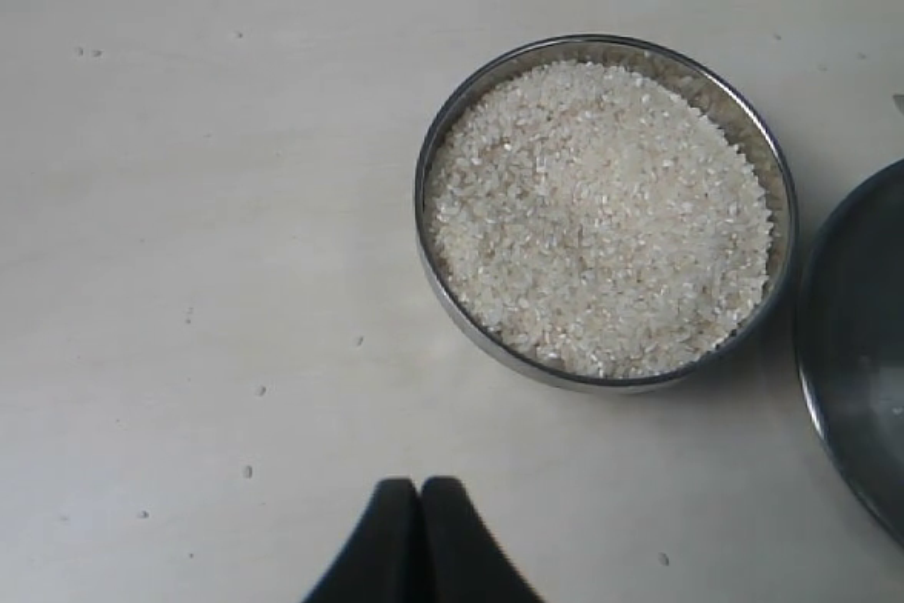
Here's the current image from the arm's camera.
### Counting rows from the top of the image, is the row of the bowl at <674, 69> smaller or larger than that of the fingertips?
Smaller.

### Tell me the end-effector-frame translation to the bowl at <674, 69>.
100 millimetres to the right, then 64 millimetres up, then 211 millimetres forward.

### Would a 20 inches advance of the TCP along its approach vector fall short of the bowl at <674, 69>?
nope

